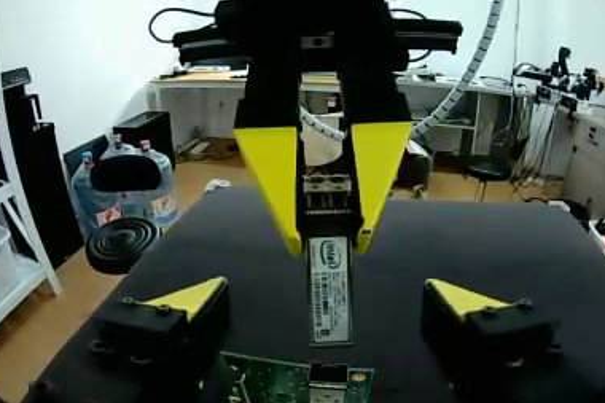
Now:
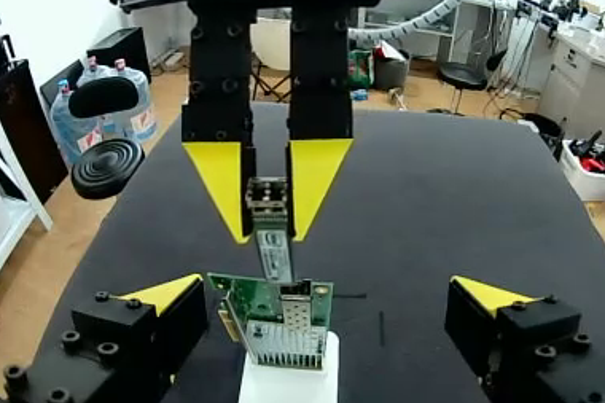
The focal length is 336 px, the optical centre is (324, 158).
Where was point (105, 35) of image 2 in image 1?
[132, 115]
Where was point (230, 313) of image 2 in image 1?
[243, 400]
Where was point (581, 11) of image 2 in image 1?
[598, 87]
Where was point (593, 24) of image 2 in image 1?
out of view
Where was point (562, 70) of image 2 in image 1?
[584, 150]
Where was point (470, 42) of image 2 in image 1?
[492, 133]
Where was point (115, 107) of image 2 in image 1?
[137, 186]
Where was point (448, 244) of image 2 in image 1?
hidden
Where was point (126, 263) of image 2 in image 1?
hidden
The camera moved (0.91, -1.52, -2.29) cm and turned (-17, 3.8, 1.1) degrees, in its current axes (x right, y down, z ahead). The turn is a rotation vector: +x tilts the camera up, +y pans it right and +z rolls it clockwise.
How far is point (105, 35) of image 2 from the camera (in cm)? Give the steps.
In image 1: (132, 115)
Lens distortion: too large to triangulate
Depth ≈ 207.0 cm
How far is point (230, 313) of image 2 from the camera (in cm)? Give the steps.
In image 1: (243, 400)
Lens distortion: too large to triangulate
Depth ≈ 17.3 cm
